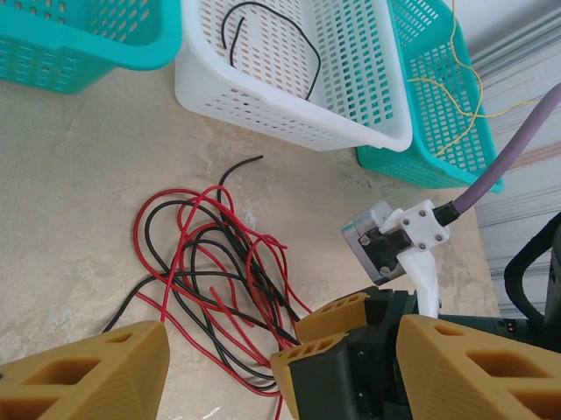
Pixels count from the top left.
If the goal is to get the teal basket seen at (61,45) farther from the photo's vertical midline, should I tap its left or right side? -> right
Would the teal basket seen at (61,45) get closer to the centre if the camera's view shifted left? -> yes
